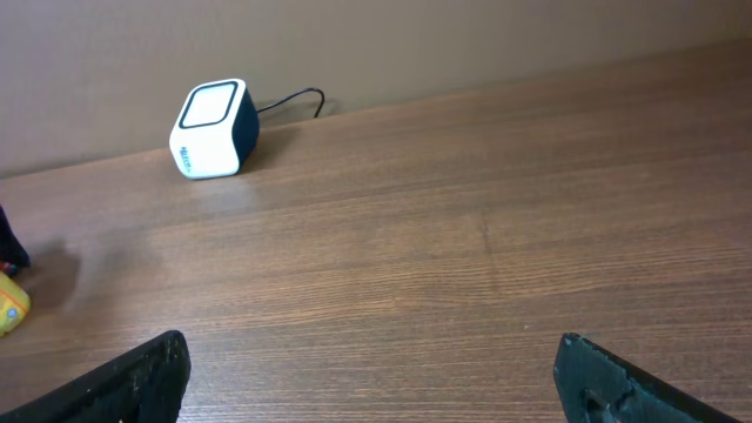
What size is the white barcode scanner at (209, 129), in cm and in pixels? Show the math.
True span ≈ 11.4 cm
Endpoints: (170, 136), (259, 122)
Apparent span = √((259 - 170)² + (136 - 122)²) = 90 px
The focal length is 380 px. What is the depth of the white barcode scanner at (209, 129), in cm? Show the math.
Depth = focal length · true span / apparent span = 380 · 11.4 / 90 = 48.1 cm
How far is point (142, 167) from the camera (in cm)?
57.4
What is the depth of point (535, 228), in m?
0.31
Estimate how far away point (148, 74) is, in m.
0.57
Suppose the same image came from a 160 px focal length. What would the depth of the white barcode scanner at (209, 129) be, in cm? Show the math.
Depth = focal length · true span / apparent span = 160 · 11.4 / 90 = 20.3 cm
